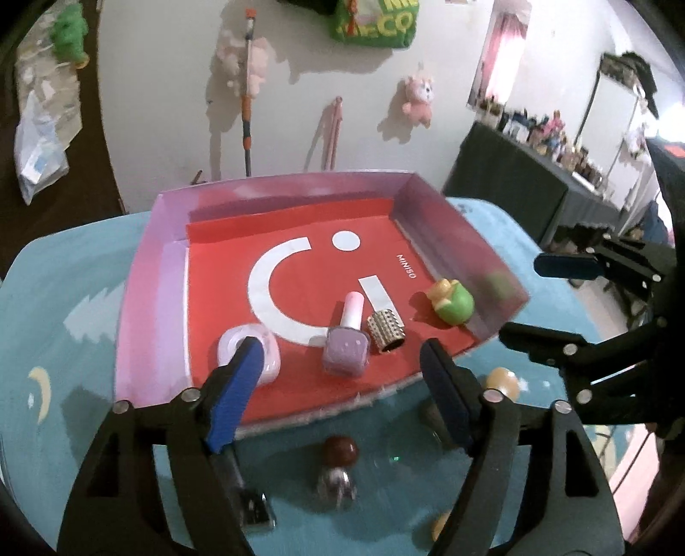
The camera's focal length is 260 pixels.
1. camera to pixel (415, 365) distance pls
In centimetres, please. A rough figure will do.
Roughly 21 cm.
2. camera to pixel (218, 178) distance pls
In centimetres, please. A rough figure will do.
Roughly 108 cm.
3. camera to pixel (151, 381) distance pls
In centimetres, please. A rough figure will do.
Roughly 13 cm.
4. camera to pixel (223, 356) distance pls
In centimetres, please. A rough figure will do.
Roughly 17 cm.
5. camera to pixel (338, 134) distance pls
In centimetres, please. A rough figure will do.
Roughly 106 cm.
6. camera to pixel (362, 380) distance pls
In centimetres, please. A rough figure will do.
Roughly 20 cm.
